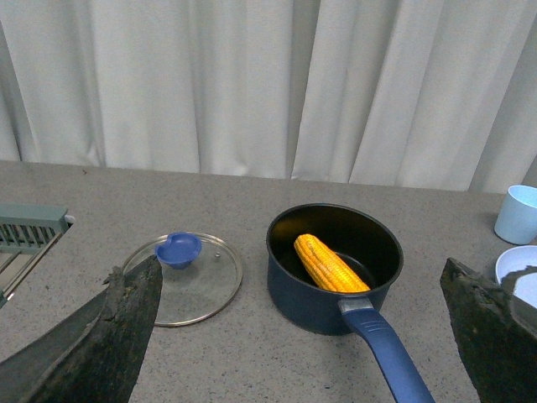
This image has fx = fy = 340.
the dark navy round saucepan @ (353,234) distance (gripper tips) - 403 mm
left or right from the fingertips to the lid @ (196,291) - left
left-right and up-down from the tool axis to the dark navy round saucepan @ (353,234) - right 116 mm and down 209 mm
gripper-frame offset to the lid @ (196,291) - left 105 mm, down 254 mm and forward 255 mm
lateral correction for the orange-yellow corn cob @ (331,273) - right
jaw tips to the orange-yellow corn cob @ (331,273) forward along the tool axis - 239 mm
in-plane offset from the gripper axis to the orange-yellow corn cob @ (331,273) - right 69 mm and down 207 mm
